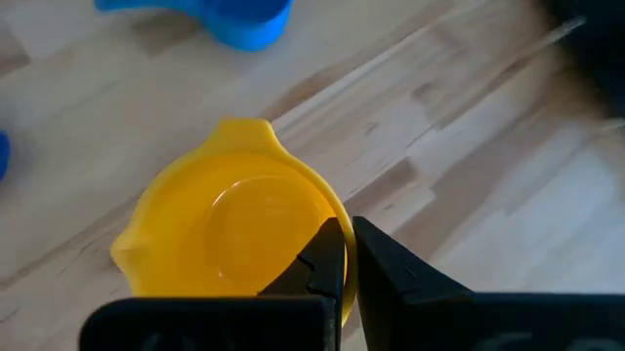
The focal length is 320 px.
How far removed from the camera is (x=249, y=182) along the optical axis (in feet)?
0.421

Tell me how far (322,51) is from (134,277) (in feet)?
0.762

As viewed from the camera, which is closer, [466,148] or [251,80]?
[251,80]

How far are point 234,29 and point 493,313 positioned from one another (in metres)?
0.235

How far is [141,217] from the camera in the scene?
0.334 feet

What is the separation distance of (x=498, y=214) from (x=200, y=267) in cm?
26.4

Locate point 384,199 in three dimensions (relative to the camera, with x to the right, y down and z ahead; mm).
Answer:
(55, 20, 267)

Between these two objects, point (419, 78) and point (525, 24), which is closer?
point (419, 78)

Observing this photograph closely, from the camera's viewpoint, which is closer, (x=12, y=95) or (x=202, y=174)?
(x=202, y=174)

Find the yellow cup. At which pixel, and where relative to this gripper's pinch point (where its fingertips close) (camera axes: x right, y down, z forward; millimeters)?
(234, 219), offset (-45, -1, 20)

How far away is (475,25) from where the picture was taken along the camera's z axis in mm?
306

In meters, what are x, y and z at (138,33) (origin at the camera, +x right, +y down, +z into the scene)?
(-0.143, -0.113, 0.248)

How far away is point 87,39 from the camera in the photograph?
0.241 metres

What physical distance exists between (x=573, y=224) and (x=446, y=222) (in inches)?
5.23

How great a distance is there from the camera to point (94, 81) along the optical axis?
0.781ft

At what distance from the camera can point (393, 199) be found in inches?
10.57

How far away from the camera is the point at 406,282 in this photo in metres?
0.063

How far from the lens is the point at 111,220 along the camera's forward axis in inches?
8.99
